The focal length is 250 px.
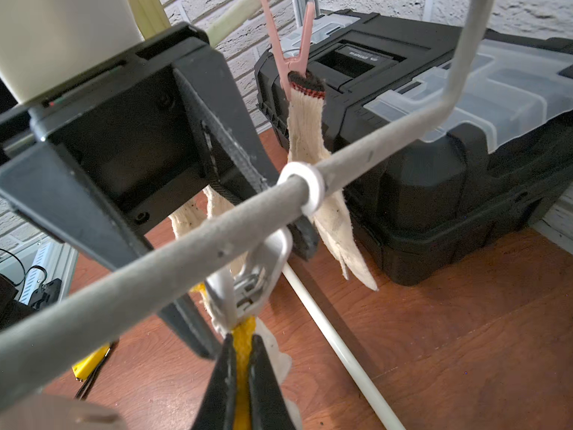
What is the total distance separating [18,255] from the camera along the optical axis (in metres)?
0.57

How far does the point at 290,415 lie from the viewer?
6.3 cm

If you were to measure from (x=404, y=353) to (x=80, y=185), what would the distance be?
1.045 ft

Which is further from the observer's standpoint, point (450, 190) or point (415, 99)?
point (415, 99)

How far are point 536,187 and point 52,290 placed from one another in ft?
2.44

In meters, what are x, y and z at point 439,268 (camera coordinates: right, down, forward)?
(0.175, 0.057, 0.333)

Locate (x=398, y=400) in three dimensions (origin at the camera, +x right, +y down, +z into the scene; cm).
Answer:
(10.3, 16.5, 26.8)

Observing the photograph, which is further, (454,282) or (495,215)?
(454,282)

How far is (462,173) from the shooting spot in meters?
0.21

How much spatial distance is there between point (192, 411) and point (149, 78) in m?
0.10

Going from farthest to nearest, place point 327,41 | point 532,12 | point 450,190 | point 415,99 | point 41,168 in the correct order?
point 327,41 → point 532,12 → point 415,99 → point 450,190 → point 41,168

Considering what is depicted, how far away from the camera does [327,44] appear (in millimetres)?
384

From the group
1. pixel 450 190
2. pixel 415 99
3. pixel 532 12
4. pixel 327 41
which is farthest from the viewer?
pixel 327 41

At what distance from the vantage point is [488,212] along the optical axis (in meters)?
0.25

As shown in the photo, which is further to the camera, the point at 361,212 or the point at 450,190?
the point at 361,212

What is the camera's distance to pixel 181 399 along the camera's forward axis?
0.30m

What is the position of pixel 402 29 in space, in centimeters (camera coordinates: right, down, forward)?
(14.0, -21.7, 33.8)

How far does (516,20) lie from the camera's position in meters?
0.28

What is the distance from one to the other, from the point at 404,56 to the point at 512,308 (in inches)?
10.49

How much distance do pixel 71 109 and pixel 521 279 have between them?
1.322 feet

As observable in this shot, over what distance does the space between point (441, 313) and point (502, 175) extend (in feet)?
0.48

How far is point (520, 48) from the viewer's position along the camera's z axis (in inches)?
10.07

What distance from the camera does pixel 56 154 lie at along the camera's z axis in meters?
0.07
